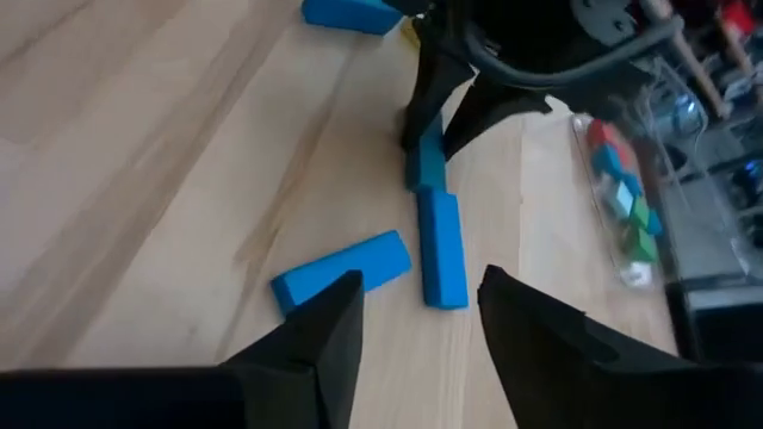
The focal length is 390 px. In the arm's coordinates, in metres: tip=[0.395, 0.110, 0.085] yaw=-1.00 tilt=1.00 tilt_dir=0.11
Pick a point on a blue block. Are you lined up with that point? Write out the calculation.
Blue block: pixel (377, 256)
Spot straight below the gripper: (289, 337)
Offset right in the picture ≈ 0.038 m
Offset up in the picture ≈ 0.044 m
Picture right, in the arm's axes = (cos(yaw), sin(yaw)) = (cos(-1.00), sin(-1.00)) = (0.540, -0.841)
Picture up, in the arm's axes = (-sin(yaw), cos(yaw)) = (0.841, 0.540)
Move = offset right * picture right + offset up * picture up = 0.038 * (0.540, -0.841) + 0.044 * (0.841, 0.540) = (0.058, -0.008) m
Goal = tip + move = (0.395, 0.110) + (0.058, -0.008) = (0.453, 0.102) m
Length of the move = sqrt(0.058^2 + (-0.008)^2) = 0.059 m
Lined up (within 0.02 m)? 0.059 >= 0.02, so no
